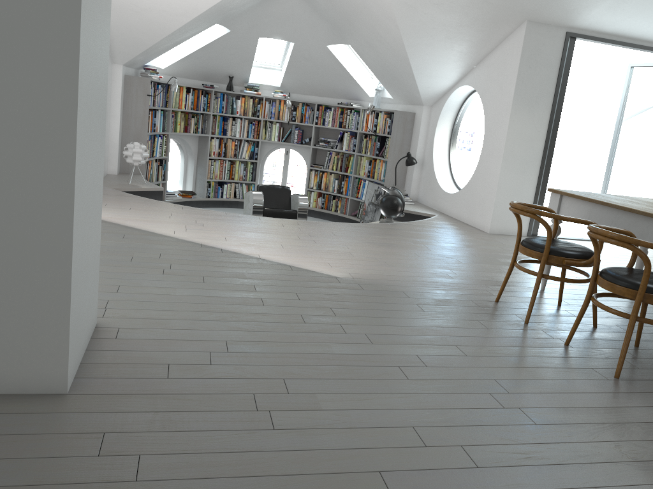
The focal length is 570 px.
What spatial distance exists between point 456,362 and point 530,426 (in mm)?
592

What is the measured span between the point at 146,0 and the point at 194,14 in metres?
0.53

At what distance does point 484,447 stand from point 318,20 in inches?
293

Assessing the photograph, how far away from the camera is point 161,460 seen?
1.79 metres

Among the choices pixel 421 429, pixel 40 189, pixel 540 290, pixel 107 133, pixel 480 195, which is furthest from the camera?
pixel 107 133

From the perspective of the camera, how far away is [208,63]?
365 inches

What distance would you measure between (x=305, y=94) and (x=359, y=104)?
106 cm

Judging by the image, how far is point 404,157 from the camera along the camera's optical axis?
8450 mm

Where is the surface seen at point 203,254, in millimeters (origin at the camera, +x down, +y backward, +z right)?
(203, -4274, -933)

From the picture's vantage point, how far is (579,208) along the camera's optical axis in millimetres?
4050

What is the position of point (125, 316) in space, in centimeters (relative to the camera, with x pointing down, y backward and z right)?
(46, -291, -103)

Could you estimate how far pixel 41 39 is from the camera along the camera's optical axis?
1.84 m

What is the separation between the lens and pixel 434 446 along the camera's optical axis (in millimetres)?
2066

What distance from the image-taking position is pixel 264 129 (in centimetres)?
1018

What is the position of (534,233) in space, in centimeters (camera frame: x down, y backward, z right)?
(8, -695, 256)

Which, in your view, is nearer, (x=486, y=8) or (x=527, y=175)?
(x=486, y=8)

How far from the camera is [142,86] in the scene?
25.8ft

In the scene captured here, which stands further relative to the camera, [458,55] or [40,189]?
[458,55]

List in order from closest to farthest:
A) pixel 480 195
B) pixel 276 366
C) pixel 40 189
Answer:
pixel 40 189, pixel 276 366, pixel 480 195

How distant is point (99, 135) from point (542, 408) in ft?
7.40

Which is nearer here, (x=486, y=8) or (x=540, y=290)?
(x=540, y=290)

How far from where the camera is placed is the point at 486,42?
267 inches

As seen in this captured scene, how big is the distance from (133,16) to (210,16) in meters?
0.93
